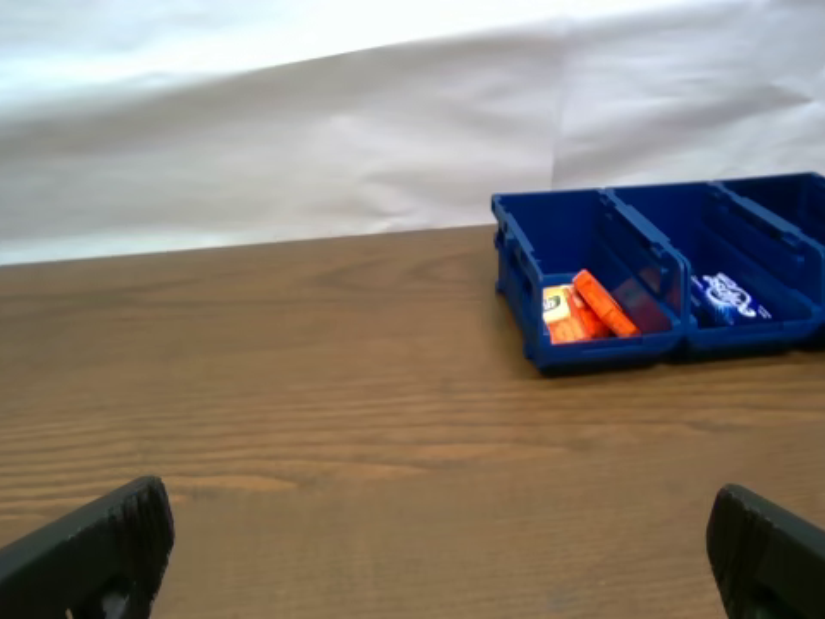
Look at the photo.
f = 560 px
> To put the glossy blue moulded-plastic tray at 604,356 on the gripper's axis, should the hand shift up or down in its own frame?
Down.
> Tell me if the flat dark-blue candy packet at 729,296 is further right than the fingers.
Yep.
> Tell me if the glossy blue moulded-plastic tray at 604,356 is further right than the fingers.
Yep.
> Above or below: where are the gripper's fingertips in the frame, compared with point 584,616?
Above.
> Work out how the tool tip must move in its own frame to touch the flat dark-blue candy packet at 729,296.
Right: 0.207 m / down: 0.103 m / forward: 0.322 m.
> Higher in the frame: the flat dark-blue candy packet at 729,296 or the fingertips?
The flat dark-blue candy packet at 729,296.
